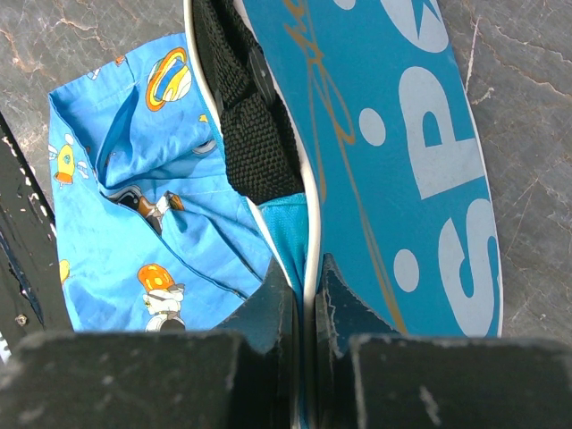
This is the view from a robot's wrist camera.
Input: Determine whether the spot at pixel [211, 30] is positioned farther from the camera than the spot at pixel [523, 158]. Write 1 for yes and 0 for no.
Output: 0
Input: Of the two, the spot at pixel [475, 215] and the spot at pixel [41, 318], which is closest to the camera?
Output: Closer: the spot at pixel [475, 215]
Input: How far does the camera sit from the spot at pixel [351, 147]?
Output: Looks like 0.161 metres.
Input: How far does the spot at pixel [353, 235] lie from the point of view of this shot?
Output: Somewhere near 0.146 metres.
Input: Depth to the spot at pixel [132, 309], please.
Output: That's 0.352 metres.
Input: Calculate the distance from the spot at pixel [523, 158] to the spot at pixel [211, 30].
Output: Roughly 0.262 metres in a straight line.
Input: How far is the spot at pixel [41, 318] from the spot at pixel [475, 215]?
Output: About 0.408 metres, straight-line.
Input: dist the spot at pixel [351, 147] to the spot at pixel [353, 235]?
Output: 0.040 metres or so.
